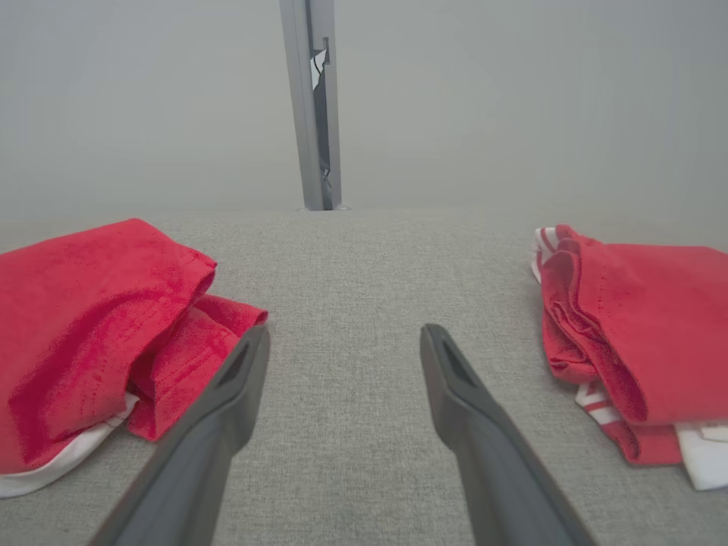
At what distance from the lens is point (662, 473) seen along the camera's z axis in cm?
16.3

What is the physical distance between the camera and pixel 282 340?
0.220 meters

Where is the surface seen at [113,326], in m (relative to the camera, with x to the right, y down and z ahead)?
(-0.115, 0.024, 0.162)

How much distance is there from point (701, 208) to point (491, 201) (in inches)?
14.96

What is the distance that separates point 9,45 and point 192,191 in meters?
0.322

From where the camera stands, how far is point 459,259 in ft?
0.994

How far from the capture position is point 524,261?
0.994ft

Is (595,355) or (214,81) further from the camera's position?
(214,81)

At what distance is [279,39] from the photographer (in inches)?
21.92

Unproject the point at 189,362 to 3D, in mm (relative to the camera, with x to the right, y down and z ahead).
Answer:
(-82, 42, 168)

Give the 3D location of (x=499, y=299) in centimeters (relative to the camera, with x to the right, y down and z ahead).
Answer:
(9.1, 1.8, 26.0)

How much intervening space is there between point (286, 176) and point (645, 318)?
0.573m

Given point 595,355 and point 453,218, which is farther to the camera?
point 453,218

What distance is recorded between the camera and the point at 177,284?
0.178m

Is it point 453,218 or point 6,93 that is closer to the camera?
point 453,218

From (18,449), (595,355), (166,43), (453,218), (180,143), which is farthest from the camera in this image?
(180,143)

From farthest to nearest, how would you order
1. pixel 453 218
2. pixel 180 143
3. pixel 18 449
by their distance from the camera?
pixel 180 143 → pixel 453 218 → pixel 18 449

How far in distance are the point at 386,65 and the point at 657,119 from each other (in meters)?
0.436

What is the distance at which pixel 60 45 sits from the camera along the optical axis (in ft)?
1.747

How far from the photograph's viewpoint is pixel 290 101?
0.601m

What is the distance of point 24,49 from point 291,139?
0.410 m

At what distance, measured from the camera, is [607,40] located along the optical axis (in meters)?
0.566

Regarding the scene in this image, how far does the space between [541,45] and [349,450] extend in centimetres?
62.9
